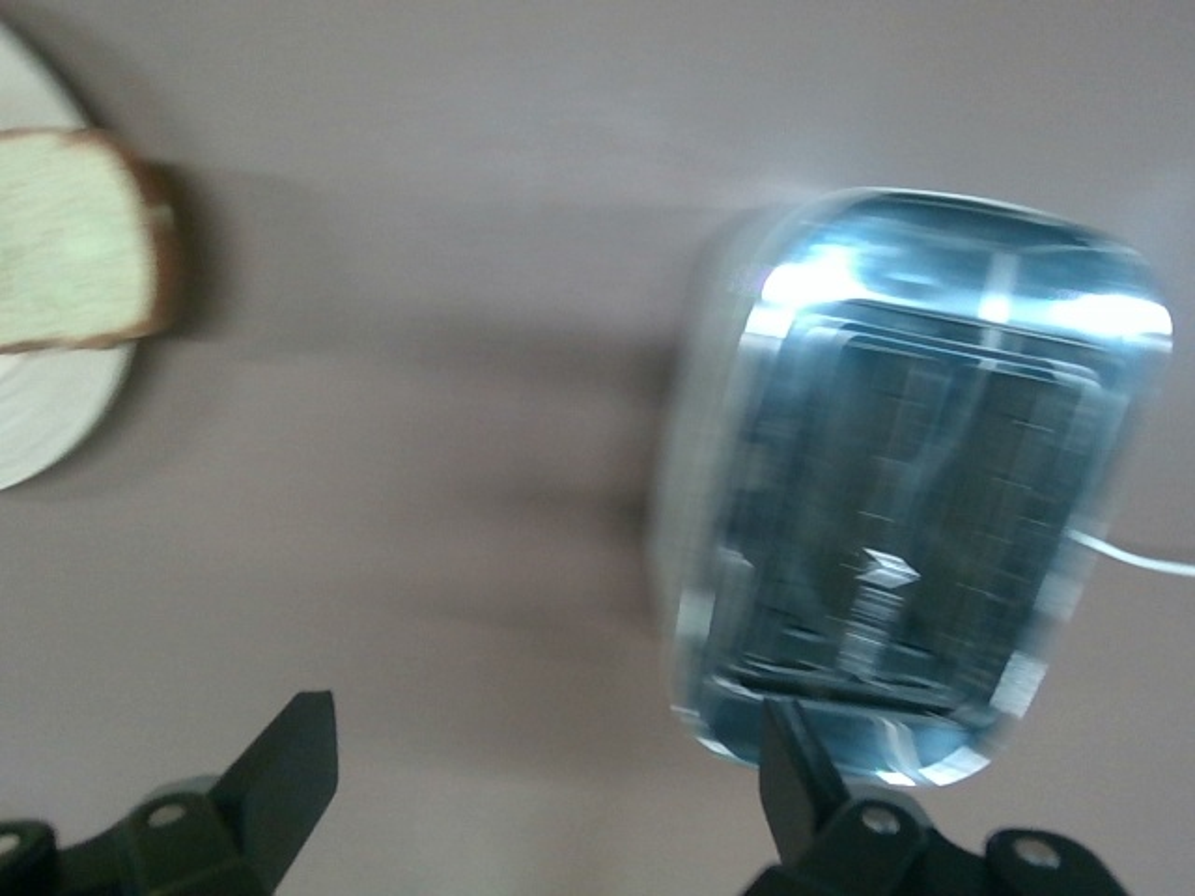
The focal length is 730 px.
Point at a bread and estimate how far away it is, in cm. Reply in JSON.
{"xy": [88, 251], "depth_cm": 37.9}
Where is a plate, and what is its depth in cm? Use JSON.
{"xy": [56, 391], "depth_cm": 43.2}
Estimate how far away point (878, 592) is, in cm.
29.8
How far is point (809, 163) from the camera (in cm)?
42.3
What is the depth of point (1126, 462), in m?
0.474
